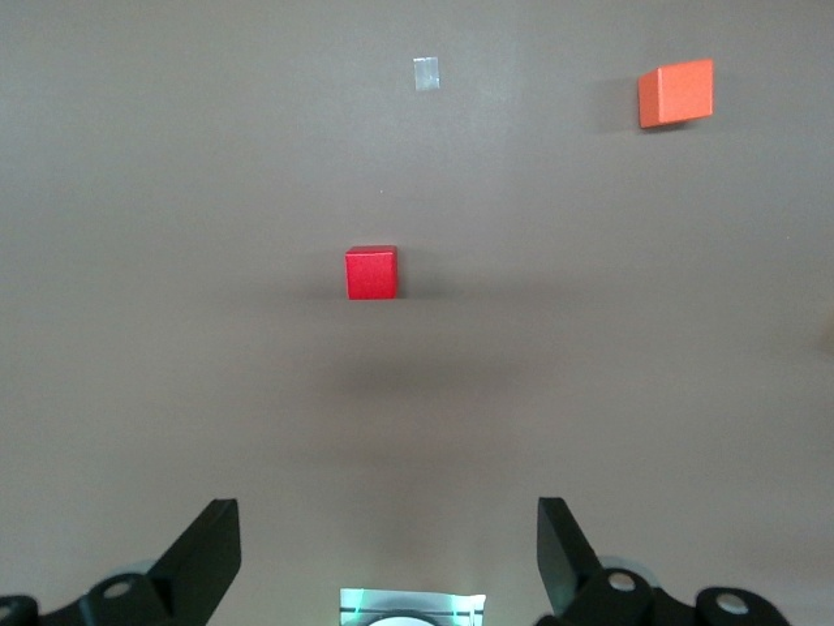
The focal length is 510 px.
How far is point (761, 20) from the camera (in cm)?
48.5
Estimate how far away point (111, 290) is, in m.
0.575
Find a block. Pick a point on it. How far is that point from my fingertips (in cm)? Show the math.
Where the fingertips would meet: pixel (389, 509), depth ≈ 16.4 cm
Block: pixel (675, 91), depth ≈ 46.5 cm
Ahead = object depth - fingertip depth = 46.5 - 16.4 = 30.1 cm
Right of the fingertips ≈ 24.7 cm
Down from the fingertips ≈ -27.3 cm
Straight-line distance = √(ahead² + right² + down²) = √(30.1² + 24.7² + (-27.3)²) = 47.6 cm
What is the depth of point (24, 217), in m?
0.554
